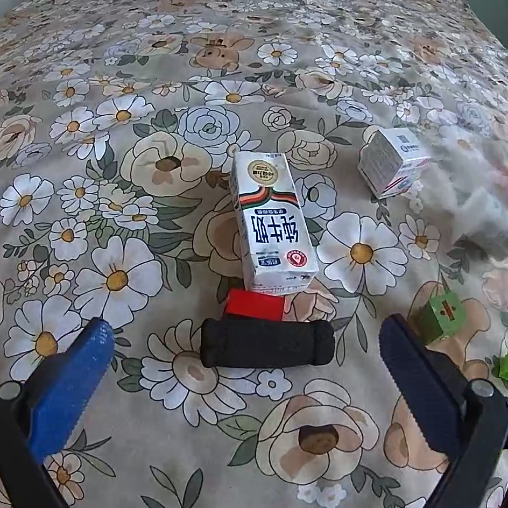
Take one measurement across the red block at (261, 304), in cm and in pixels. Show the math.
Physical span ≈ 4.1 cm
Endpoints: (226, 300), (284, 308)
Span in pixels = √((284 − 226)² + (308 − 300)²) = 59 px
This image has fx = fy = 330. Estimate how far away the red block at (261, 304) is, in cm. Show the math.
Distance from the camera = focal length × physical span ÷ span in pixels = 330 × 4.1 ÷ 59 = 22.9 cm
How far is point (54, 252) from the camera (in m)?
0.246
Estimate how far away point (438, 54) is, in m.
0.581
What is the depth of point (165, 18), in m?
0.577
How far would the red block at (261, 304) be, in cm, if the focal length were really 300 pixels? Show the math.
Distance from the camera = focal length × physical span ÷ span in pixels = 300 × 4.1 ÷ 59 = 20.8 cm
